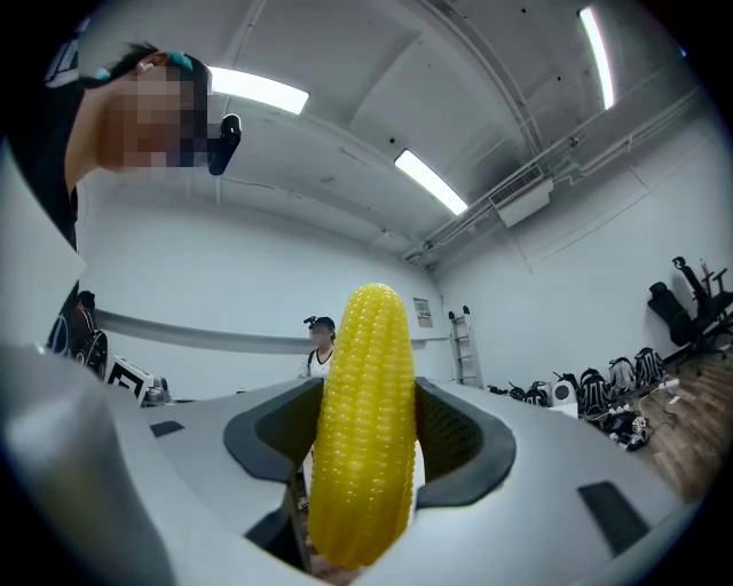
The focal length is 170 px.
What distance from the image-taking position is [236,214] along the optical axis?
178.6cm

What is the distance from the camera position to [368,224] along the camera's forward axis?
2.573 metres

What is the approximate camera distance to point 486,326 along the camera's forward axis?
265.6cm

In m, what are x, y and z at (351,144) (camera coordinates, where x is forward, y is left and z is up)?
(1.536, 0.174, 1.598)

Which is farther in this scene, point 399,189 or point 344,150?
point 399,189

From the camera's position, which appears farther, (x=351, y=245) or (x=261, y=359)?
(x=351, y=245)

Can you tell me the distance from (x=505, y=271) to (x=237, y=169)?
4.254 metres

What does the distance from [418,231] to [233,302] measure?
3.086m

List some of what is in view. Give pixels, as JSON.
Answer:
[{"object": "corn cob", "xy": [367, 379]}]

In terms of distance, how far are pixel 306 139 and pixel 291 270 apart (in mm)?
1550

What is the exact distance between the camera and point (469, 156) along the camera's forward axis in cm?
185.7

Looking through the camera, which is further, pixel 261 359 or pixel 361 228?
pixel 361 228

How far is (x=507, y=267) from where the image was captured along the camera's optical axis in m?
2.466

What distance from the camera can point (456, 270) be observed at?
3319 mm

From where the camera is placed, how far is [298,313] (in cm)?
181.0

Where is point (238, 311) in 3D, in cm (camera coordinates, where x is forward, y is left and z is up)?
(146.7, 125.6, -19.1)

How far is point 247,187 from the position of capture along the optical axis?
165.9 centimetres

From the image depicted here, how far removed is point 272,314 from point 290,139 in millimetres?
1960
